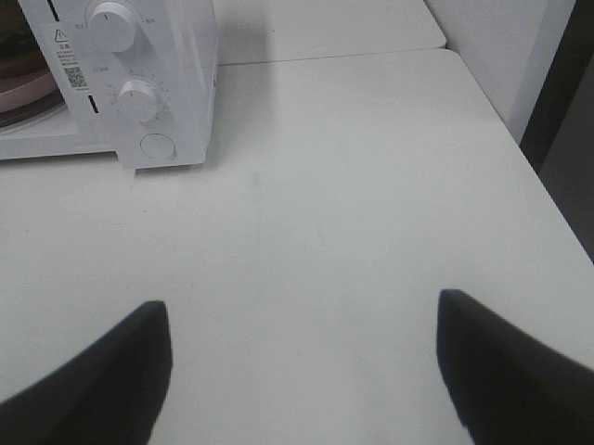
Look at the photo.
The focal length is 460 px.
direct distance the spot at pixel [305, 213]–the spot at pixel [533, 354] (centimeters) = 40
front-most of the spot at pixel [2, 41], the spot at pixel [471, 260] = spot at pixel [471, 260]
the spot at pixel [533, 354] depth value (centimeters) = 9
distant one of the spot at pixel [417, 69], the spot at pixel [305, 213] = spot at pixel [417, 69]
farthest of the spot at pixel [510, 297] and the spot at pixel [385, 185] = spot at pixel [385, 185]
